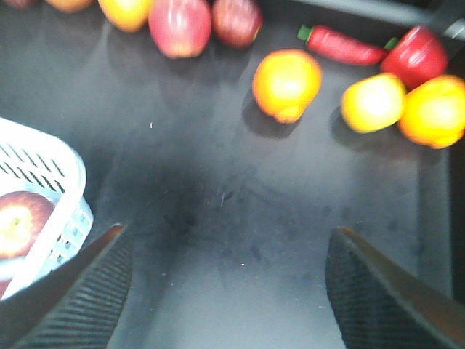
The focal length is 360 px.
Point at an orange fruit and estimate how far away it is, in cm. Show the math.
Position in the image: (286, 85)
Edges: (259, 65), (312, 99)
Span in the image = √((312 - 259)² + (99 - 65)²) = 63 px
Physical span ≈ 8.9 cm
Depth = focal length × physical span / span in the image = 360 × 8.9 / 63 = 50.9 cm
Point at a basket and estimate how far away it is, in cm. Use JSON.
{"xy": [38, 163], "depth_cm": 38.8}
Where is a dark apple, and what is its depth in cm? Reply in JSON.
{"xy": [26, 211], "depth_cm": 39.1}
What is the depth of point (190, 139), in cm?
52.7
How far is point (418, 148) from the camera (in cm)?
55.0
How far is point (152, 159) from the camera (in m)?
0.51
